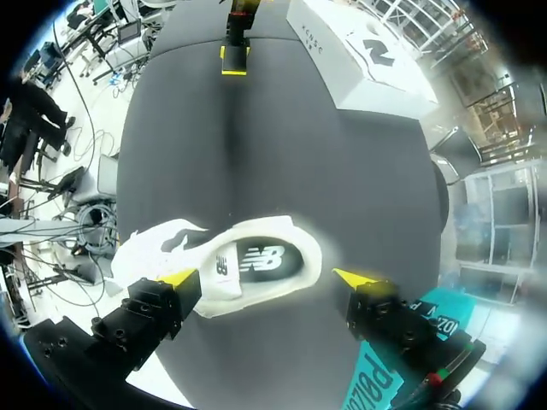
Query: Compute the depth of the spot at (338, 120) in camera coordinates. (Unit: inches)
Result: 11.2 in
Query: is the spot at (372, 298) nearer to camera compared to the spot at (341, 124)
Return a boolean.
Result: True
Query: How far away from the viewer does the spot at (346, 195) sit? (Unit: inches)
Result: 10.8 in
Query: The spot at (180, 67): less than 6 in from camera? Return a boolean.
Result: False
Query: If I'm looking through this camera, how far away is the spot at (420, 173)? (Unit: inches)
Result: 12.0 in
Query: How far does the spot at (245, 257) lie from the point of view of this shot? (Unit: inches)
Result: 8.4 in
